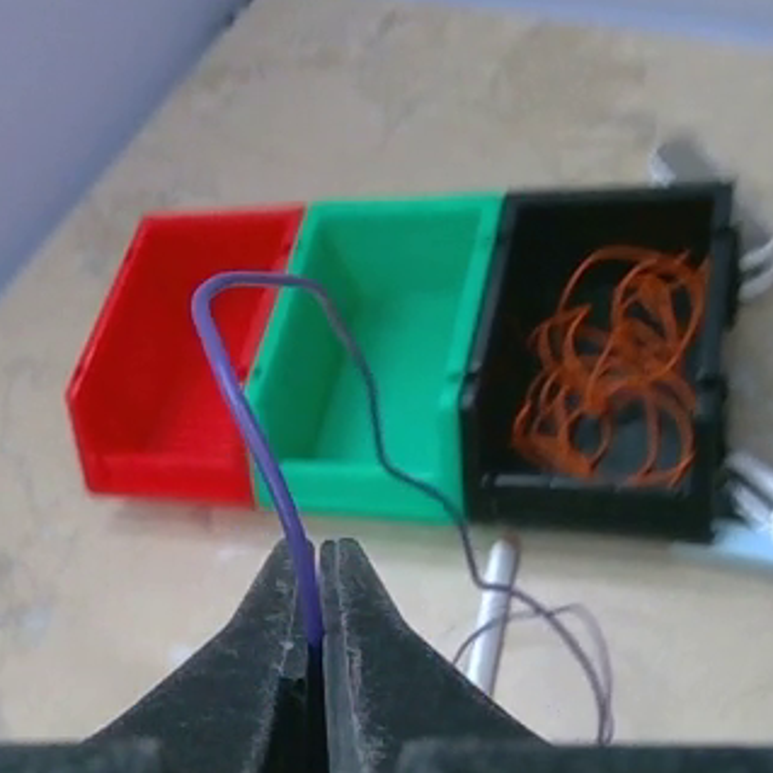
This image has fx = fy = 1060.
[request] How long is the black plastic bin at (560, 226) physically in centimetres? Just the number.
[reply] 18.3
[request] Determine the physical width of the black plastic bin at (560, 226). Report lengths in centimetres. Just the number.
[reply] 11.8
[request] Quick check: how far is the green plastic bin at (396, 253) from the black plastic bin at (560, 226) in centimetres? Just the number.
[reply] 10.4
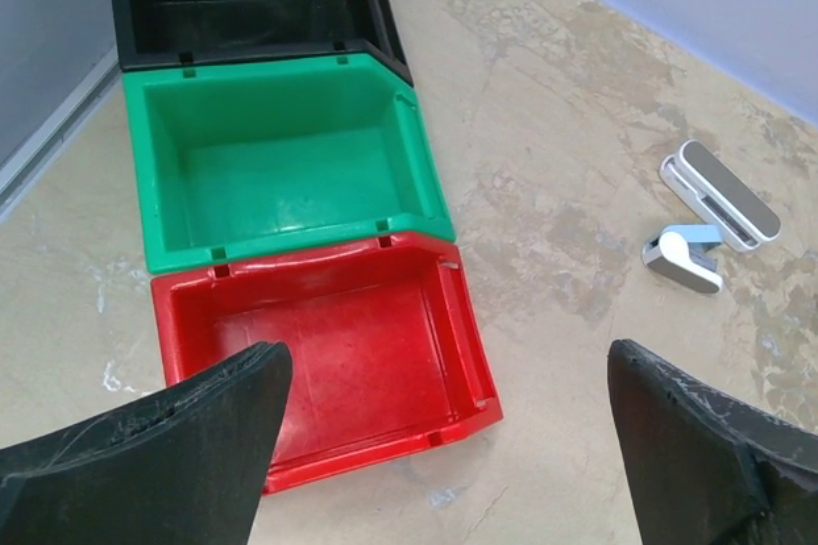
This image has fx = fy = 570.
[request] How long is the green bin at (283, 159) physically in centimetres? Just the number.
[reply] 18.0
